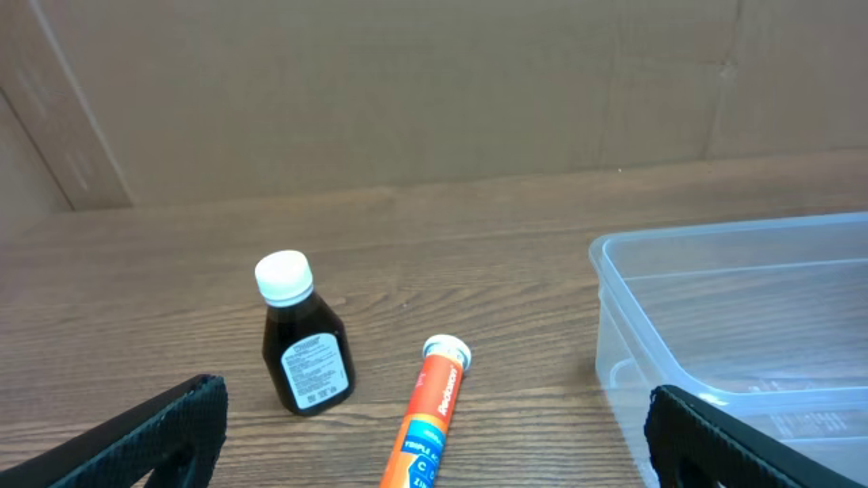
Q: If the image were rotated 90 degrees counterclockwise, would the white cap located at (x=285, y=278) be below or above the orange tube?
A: below
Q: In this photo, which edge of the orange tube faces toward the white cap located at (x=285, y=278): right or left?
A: left
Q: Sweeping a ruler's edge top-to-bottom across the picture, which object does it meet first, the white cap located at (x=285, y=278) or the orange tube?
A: the white cap
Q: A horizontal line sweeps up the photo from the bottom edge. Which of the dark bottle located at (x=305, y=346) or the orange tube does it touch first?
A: the orange tube
